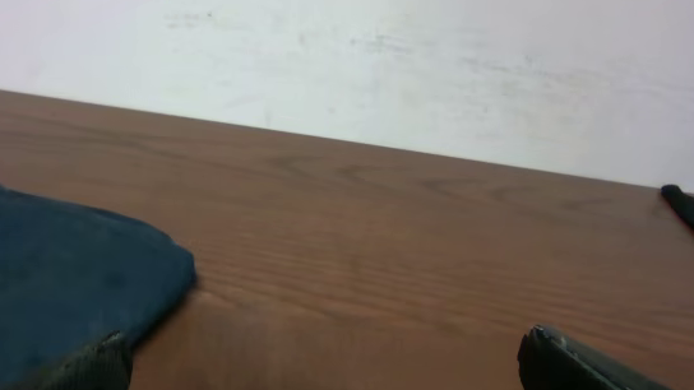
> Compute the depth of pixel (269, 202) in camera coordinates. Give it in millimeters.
roughly 446 millimeters
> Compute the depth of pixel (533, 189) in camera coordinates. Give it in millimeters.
roughly 593 millimeters
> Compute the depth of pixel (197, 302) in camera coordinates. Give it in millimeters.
roughly 309 millimeters
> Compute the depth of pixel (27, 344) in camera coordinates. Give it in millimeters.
roughly 226 millimeters
